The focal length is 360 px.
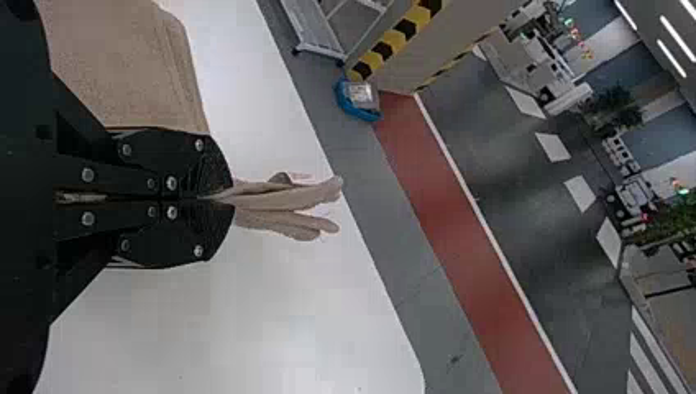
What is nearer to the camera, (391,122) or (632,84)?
(391,122)

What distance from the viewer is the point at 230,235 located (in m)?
0.361

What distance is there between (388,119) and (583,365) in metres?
2.496

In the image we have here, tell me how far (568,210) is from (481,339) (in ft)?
12.048

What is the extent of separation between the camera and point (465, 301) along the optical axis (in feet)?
6.883

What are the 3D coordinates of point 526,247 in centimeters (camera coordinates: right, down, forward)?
(154.3, 46.1, 316.9)

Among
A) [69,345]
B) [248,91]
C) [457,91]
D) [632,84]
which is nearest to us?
[69,345]

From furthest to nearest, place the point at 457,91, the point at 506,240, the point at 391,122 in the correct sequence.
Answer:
the point at 457,91, the point at 506,240, the point at 391,122

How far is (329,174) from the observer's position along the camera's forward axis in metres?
0.502

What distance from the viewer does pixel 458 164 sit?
3.010 meters

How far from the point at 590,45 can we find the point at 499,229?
9.818 meters

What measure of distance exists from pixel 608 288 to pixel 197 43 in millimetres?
5394

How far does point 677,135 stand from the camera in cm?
994.8

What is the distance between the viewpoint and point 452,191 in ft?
8.802

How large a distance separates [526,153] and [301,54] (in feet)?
12.174

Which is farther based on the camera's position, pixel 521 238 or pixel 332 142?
pixel 521 238

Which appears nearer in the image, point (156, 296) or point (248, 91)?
point (156, 296)

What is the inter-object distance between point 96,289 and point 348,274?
25.9cm

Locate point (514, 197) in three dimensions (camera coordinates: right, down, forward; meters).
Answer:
(1.628, 0.023, 3.586)

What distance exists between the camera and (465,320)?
2001 millimetres

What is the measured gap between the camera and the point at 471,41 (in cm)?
248.2

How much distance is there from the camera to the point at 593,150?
992.5 cm

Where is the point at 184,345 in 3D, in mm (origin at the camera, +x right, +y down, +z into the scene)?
(-136, 121, 286)
